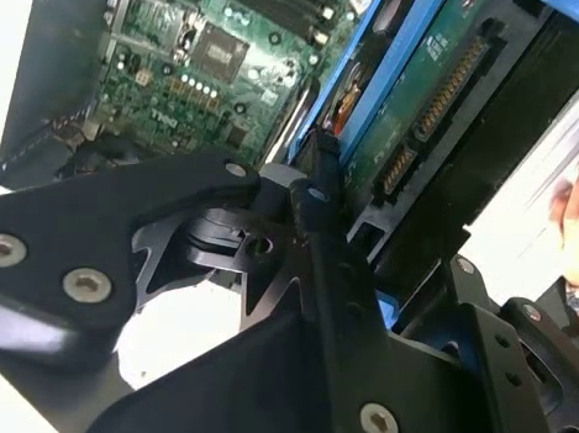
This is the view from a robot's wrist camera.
Question: The small square chip at pixel <220, 53>: how wide? Report lengths in centimeters.
Answer: around 4.2 centimetres

Question: Estimate the distance between the camera and the small square chip at pixel <220, 53>. Report lengths in centimeters.
Answer: around 44.1 centimetres

